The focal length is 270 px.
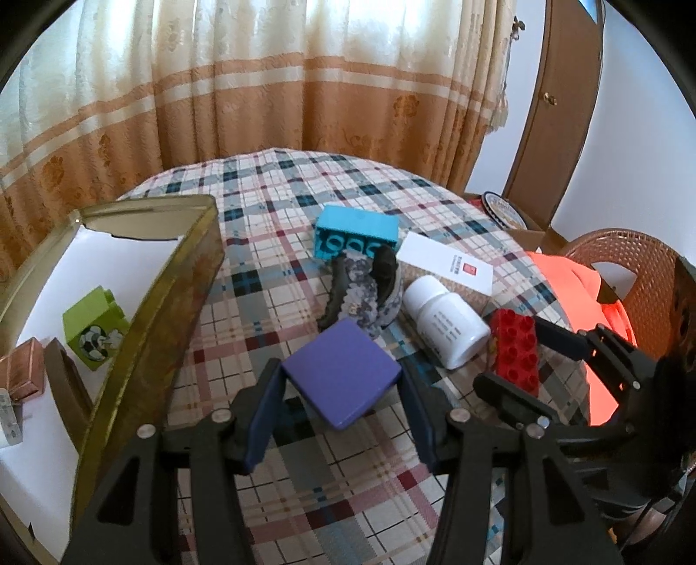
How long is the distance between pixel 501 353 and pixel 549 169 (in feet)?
5.43

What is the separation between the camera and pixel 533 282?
0.21m

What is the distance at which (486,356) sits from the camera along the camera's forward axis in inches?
6.12

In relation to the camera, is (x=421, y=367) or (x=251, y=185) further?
(x=251, y=185)

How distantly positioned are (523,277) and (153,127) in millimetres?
669

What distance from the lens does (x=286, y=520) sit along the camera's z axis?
88mm

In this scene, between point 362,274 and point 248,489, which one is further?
point 362,274

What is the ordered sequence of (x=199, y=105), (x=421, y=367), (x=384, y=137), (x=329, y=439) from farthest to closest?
(x=384, y=137)
(x=199, y=105)
(x=421, y=367)
(x=329, y=439)

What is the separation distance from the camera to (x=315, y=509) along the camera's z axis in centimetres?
9.4

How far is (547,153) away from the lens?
0.95m

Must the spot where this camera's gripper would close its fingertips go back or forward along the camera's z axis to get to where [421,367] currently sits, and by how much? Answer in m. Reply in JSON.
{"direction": "forward", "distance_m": 0.022}

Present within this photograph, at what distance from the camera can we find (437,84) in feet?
1.64

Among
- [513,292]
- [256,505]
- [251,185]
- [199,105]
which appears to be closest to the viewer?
[256,505]

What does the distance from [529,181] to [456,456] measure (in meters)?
1.59

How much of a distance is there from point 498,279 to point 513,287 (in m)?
0.02

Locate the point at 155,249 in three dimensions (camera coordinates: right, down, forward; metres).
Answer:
(-0.164, -0.043, 0.193)

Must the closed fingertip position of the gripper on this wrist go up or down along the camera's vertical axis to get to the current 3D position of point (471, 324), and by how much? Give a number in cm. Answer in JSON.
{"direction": "up", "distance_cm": 1.9}

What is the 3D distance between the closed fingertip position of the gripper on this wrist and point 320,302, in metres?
0.06

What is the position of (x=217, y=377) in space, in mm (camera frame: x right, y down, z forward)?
(-71, 46, 137)

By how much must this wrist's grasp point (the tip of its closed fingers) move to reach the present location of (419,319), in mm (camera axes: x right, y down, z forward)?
(48, -21, 25)

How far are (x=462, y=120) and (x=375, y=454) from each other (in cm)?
85.4

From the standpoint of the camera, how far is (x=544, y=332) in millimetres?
148

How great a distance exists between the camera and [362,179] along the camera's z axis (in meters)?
0.32

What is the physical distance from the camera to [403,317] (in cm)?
17.4

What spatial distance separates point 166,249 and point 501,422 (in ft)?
0.92

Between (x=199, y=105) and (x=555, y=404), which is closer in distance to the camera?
(x=555, y=404)

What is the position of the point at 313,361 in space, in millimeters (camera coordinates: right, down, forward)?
(-11, 27, 109)
